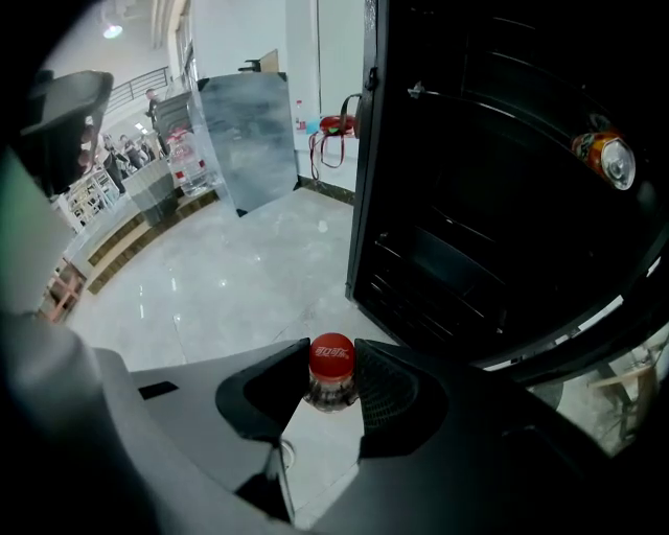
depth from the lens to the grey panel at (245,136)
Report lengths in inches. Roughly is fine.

Approximately 26 inches.

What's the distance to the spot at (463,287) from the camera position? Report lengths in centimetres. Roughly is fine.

It's roughly 32 centimetres from the lens.

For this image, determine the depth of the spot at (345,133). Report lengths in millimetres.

I'd estimate 679 millimetres.

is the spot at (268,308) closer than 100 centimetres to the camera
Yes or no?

yes

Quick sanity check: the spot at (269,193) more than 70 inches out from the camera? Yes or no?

no

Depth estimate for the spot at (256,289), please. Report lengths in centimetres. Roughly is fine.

About 56 centimetres from the camera.

